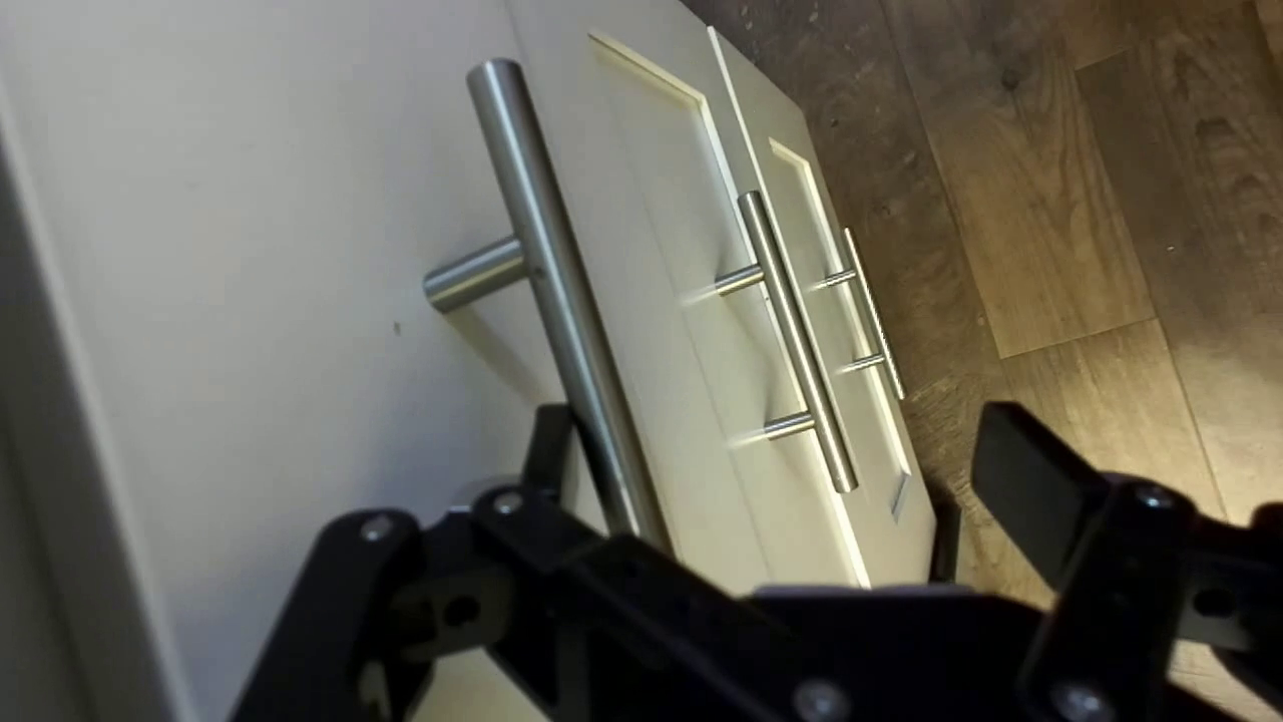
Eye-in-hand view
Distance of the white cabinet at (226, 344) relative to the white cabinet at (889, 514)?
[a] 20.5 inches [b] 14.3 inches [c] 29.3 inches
a
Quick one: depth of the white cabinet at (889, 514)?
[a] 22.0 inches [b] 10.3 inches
a
